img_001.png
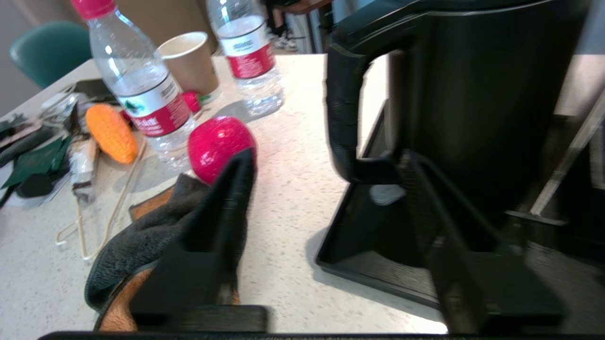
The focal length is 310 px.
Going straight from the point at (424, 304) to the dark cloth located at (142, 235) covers 25.2 cm.
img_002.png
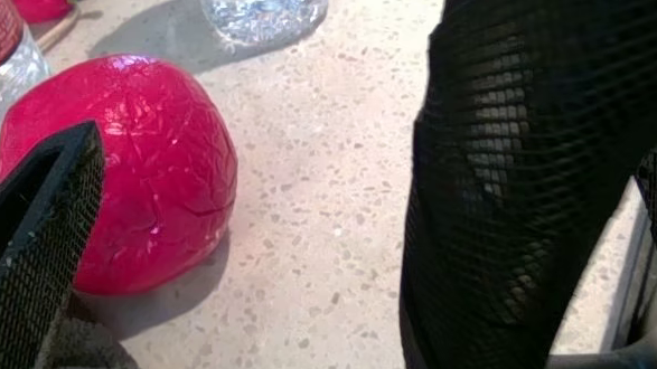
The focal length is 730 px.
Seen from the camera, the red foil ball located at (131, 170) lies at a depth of 21.1 cm.
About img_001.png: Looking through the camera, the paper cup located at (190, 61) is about 45.7 cm away.
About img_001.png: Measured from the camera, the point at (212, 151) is 32.3 cm away.
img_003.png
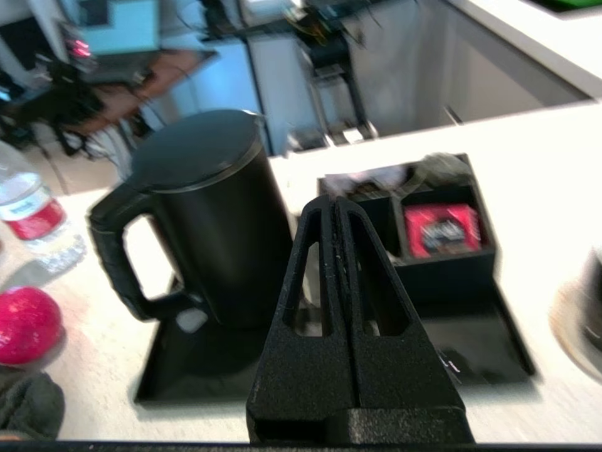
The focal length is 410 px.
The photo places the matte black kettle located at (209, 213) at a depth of 32.8 cm.
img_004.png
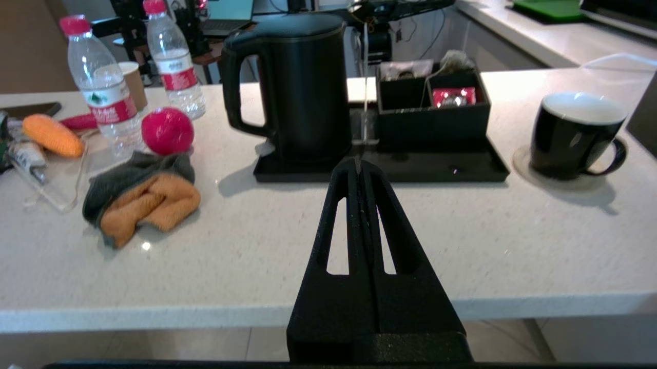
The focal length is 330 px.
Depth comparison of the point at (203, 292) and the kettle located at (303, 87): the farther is the kettle located at (303, 87).
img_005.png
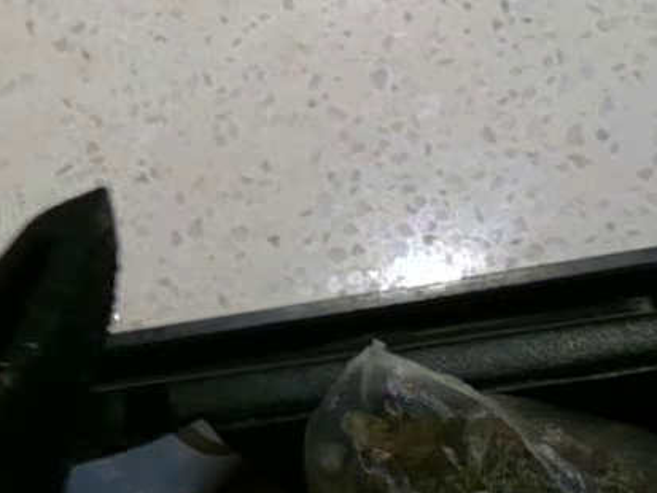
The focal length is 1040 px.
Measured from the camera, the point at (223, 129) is 25.7 cm away.
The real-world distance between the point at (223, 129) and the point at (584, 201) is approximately 8.9 cm.
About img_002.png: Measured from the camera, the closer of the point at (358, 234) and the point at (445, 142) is the point at (445, 142).
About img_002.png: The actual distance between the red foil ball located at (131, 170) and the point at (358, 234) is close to 8.9 cm.
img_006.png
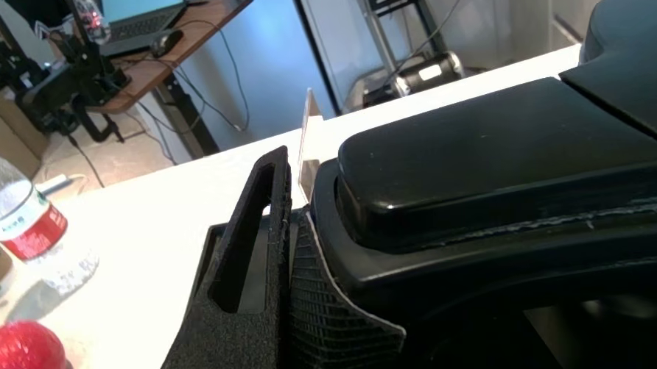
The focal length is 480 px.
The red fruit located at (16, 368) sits 38.1 cm from the camera.
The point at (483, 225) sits 6.7 cm from the camera.
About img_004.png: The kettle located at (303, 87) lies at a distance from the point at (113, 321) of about 35.3 cm.
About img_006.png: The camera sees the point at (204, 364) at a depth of 7.3 cm.
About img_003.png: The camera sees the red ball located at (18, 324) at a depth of 40.7 cm.
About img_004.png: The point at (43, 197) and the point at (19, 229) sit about 6.8 cm from each other.
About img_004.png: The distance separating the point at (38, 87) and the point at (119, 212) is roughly 253.1 cm.
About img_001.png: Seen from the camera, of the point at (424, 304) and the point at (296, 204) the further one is the point at (296, 204).
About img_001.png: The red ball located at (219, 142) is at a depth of 32.4 cm.
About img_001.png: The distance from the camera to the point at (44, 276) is 32.4 cm.
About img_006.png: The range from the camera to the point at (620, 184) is 6.5 cm.
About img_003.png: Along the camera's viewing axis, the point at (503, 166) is 58.0 cm out.
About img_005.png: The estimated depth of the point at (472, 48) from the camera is 25.5 cm.
